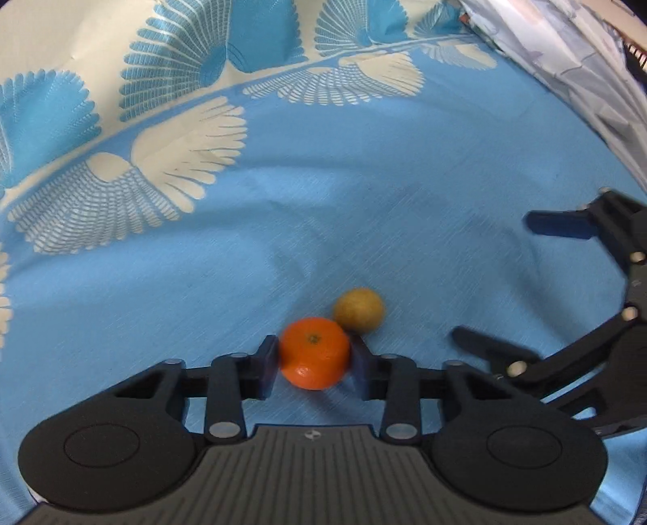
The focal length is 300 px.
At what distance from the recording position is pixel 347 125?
0.262 m

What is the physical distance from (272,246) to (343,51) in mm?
377

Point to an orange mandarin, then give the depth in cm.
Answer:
(314, 352), 12.7 cm

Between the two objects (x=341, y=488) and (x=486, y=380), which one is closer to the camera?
(x=341, y=488)

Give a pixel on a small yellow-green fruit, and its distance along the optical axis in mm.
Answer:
(358, 309), 153 mm

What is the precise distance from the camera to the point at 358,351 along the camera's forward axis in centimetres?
11.8

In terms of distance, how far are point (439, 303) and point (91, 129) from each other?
324 mm

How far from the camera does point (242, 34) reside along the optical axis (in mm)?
261

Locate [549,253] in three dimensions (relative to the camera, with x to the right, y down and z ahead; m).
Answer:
(0.182, -0.013, 0.182)

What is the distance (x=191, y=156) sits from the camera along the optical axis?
242mm

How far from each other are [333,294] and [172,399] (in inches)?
4.53

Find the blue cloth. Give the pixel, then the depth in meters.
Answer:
(364, 201), 0.208 meters

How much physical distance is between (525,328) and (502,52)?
0.678 metres

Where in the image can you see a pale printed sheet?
(586,72)

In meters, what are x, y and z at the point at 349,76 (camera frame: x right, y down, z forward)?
(0.042, -0.249, 0.326)

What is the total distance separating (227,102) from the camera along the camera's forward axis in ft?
0.941

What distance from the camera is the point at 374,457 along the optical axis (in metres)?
0.052

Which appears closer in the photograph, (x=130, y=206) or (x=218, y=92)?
(x=130, y=206)

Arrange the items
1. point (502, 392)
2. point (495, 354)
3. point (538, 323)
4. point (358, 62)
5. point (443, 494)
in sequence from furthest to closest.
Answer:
point (358, 62) → point (538, 323) → point (495, 354) → point (502, 392) → point (443, 494)

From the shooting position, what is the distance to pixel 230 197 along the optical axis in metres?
0.213

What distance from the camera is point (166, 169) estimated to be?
0.770 feet
